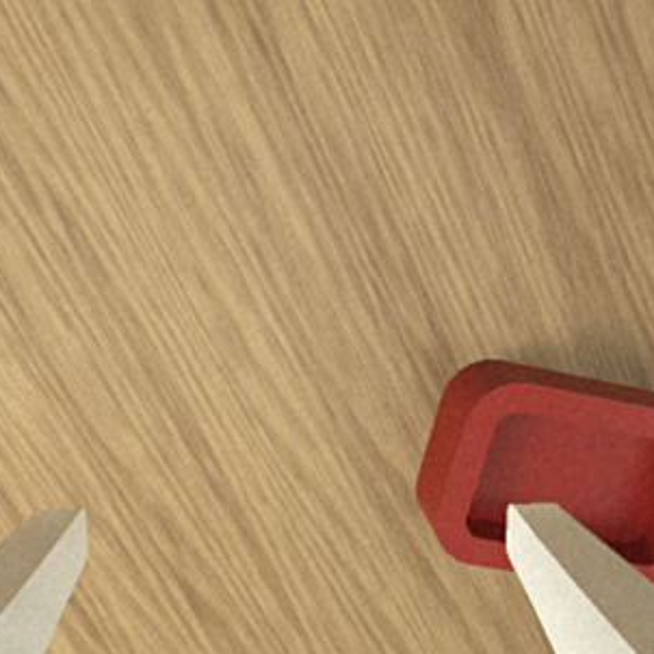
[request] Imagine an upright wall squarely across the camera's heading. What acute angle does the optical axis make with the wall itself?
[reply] 18 degrees
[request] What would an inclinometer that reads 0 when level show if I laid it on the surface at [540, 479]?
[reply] 0 degrees
